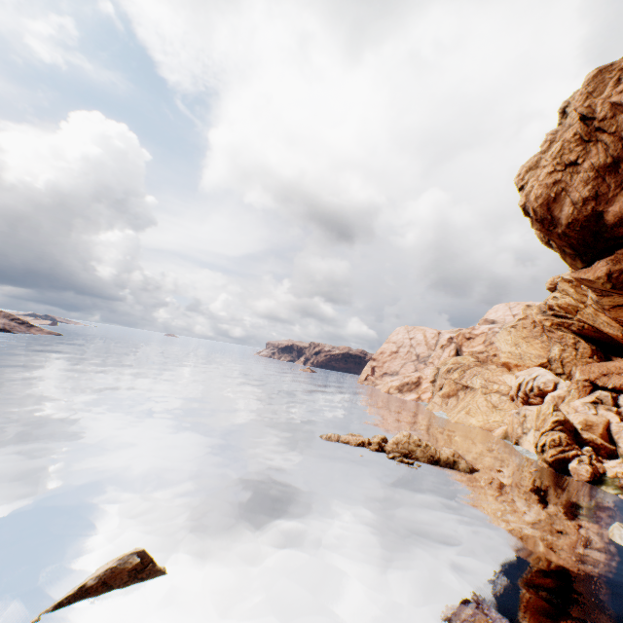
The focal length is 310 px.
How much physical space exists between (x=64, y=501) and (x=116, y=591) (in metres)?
7.83

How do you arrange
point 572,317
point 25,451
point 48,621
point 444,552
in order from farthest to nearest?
point 572,317 > point 25,451 > point 444,552 > point 48,621

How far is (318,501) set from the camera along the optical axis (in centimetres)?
2172

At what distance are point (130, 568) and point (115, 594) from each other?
0.84 m

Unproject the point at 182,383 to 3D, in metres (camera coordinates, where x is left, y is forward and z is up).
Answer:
(25.05, 60.50, -13.90)

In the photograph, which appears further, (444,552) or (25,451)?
(25,451)

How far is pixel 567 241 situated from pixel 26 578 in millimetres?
35824

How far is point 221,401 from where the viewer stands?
49.5 metres

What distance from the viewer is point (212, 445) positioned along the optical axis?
2941cm

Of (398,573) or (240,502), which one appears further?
(240,502)

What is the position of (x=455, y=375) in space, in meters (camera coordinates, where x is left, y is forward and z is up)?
(-36.41, 79.00, -16.17)

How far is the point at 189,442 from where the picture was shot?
29.2m

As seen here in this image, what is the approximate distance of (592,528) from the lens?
24.5 metres

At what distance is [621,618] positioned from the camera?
1498cm

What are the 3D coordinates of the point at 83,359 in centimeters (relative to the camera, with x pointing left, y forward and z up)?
(5162, 7044, -1090)

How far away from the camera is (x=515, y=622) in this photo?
44.7 feet

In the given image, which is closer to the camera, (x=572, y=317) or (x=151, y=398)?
(x=151, y=398)

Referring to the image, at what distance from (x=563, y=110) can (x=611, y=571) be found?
39662 mm

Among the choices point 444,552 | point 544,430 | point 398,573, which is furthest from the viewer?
point 544,430

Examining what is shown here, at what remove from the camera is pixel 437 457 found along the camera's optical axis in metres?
34.1

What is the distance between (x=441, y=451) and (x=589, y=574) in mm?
17653

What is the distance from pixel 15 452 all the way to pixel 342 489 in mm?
23705

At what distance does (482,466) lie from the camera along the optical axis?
36531mm
